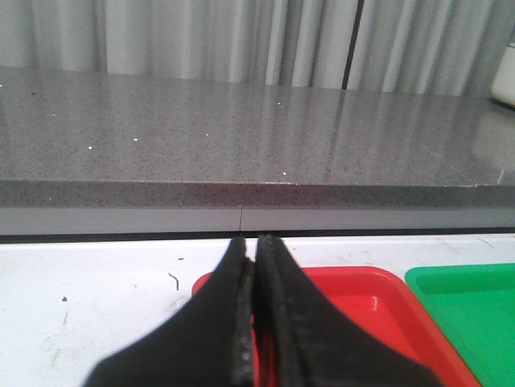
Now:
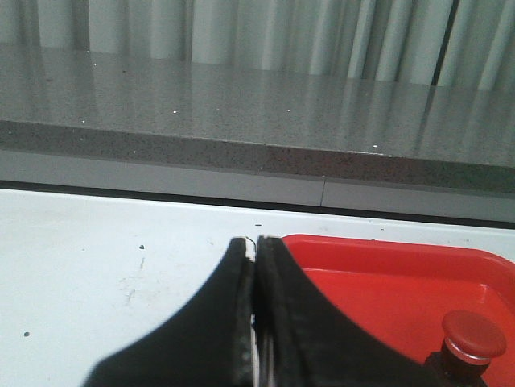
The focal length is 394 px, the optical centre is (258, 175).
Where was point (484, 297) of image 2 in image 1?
[375, 307]
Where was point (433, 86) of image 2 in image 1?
[343, 90]
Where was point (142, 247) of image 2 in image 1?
[64, 299]
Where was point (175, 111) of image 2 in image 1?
[90, 147]
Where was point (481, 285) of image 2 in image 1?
[373, 297]
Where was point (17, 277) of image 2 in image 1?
out of view
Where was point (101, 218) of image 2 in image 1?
[20, 270]
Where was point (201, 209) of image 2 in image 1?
[124, 247]
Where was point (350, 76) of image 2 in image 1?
[267, 83]
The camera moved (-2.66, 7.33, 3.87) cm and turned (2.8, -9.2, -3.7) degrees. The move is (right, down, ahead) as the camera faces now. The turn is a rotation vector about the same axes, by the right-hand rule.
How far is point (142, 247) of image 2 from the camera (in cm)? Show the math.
In image 1: (64, 299)
Lens distortion: small
Corrected for the turn = (64, 299) rotated by (-2.8, 9.2, 3.7) degrees = (127, 302)
Shift in y = 302 - 247 = 55 px
Pixels from centre = 302 - 175 = 127 px
Depth = (focal length * move down - pixels from centre * move ahead) / shift = (394 * 7.33 - 127 * 3.87) / 55 = (2888.02 - 491.49) / 55 = 2396.53 / 55 = 43.6 cm
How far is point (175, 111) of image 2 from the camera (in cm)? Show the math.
In image 1: (90, 147)
Lens distortion: small
Corrected for the turn = (90, 147) rotated by (-2.8, 9.2, 3.7) degrees = (162, 159)
Shift in y = 159 - 111 = 48 px
Pixels from centre = 159 - 175 = -16 px
Depth = (focal length * move down - pixels from centre * move ahead) / shift = (394 * 7.33 - (-16) * 3.87) / 48 = (2888.02 - (-61.92)) / 48 = 2949.94 / 48 = 61.5 cm
